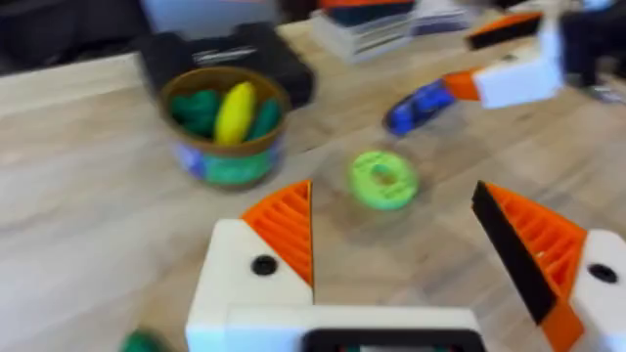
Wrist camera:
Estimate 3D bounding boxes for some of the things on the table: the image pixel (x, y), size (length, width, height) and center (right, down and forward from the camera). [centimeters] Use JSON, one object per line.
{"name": "green ring", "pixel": [380, 180], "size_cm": [8.9, 8.5, 2.1], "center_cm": [9.2, 0.9, 47.9]}

